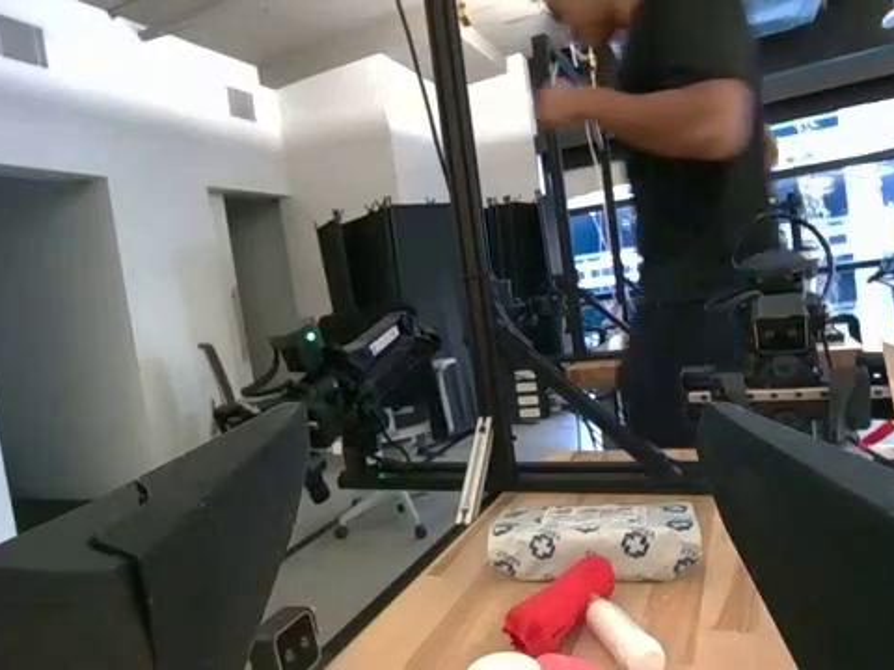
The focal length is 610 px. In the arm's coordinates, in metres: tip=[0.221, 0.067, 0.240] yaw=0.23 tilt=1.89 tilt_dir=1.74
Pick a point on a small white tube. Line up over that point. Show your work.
Small white tube: at (617, 635)
Where the gripper would land: below the picture
Offset right in the picture: about 0.067 m
Offset up in the picture: about 0.336 m
Picture right, in the arm's axes = (cos(yaw), sin(yaw)) = (cos(0.23), sin(0.23)) = (0.974, 0.228)
Picture up, in the arm's axes = (-sin(yaw), cos(yaw)) = (-0.228, 0.974)
Move = offset right * picture right + offset up * picture up = 0.067 * (0.974, 0.228) + 0.336 * (-0.228, 0.974) = (-0.011, 0.343) m
Goal = tip + move = (0.221, 0.067) + (-0.011, 0.343) = (0.210, 0.410) m
Length of the move = sqrt((-0.011)^2 + 0.343^2) = 0.343 m
Lined up before the move (within 0.02 m)? 0.343 >= 0.02, so no
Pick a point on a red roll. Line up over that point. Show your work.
Red roll: at (542, 620)
Where the gripper would land: below the picture
Offset right in the picture: about 0.015 m
Offset up in the picture: about 0.356 m
Picture right, in the arm's axes = (cos(yaw), sin(yaw)) = (cos(0.23), sin(0.23)) = (0.974, 0.228)
Picture up, in the arm's axes = (-sin(yaw), cos(yaw)) = (-0.228, 0.974)
Move = offset right * picture right + offset up * picture up = 0.015 * (0.974, 0.228) + 0.356 * (-0.228, 0.974) = (-0.067, 0.350) m
Goal = tip + move = (0.221, 0.067) + (-0.067, 0.350) = (0.154, 0.417) m
Length of the move = sqrt((-0.067)^2 + 0.350^2) = 0.356 m
Lined up before the move (within 0.02 m)? 0.356 >= 0.02, so no
